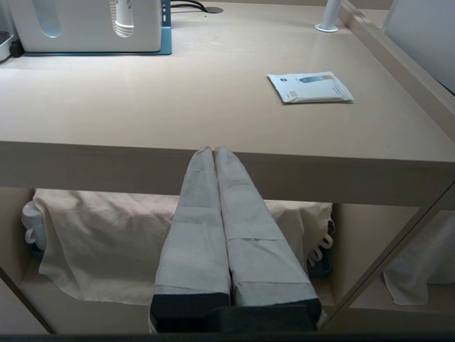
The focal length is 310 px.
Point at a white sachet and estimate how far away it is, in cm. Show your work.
Position in the image: (318, 87)
Endpoints: (275, 88), (344, 86)
Apparent span = √((344 − 275)² + (88 − 86)²) = 69 px
Physical span ≈ 11.9 cm
Depth = focal length × physical span ÷ apparent span = 310 × 11.9 ÷ 69 = 53.5 cm
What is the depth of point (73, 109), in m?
0.484
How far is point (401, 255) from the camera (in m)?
0.786
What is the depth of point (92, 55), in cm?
62.3
